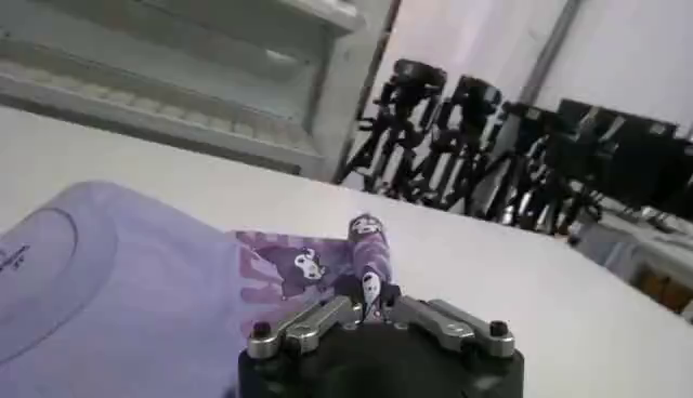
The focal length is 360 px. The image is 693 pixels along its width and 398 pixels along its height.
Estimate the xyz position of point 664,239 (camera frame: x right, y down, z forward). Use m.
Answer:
(1.265, 0.144, 1.415)

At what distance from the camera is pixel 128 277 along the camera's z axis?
0.240 meters

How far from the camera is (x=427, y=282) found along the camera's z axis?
38.1cm

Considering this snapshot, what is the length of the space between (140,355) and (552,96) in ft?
6.959

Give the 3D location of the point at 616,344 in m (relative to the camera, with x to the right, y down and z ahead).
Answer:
(0.306, 0.160, 0.403)

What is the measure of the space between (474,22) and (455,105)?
64.6 cm

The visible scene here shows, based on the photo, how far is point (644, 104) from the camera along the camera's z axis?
202.1 cm

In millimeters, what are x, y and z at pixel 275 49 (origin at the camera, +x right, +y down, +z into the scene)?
(-235, -503, 1159)

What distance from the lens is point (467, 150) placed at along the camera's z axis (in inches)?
50.88

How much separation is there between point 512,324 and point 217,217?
1.036ft

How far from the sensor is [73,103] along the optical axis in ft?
2.491

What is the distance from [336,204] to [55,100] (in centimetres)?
68.6

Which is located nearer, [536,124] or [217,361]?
[217,361]

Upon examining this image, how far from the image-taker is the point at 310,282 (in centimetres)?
29.0

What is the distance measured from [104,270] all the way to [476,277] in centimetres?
38.2

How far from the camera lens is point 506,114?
4.738 feet

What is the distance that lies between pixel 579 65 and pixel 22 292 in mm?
2233

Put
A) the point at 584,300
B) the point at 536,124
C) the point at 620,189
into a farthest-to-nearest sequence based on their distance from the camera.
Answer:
the point at 620,189 → the point at 536,124 → the point at 584,300

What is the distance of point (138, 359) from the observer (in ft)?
0.616

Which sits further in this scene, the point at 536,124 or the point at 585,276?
the point at 536,124

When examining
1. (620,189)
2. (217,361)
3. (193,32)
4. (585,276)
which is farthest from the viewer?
(620,189)

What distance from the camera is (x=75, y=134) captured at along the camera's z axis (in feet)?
1.385

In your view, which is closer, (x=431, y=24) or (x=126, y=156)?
(x=126, y=156)
